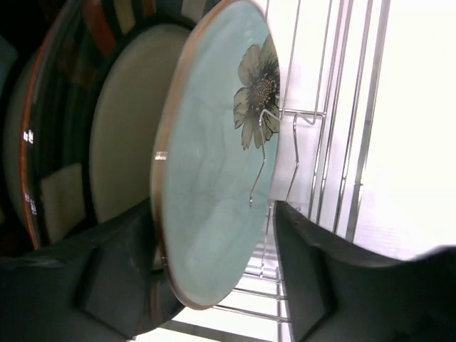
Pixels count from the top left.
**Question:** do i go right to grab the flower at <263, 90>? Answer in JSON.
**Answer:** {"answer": true}

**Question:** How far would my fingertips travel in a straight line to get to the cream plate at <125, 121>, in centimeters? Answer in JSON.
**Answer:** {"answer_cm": 6.3}

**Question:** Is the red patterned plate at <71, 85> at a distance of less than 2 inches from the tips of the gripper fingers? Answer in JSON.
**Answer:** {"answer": false}

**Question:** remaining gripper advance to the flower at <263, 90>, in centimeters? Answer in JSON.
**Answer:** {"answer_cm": 8.5}

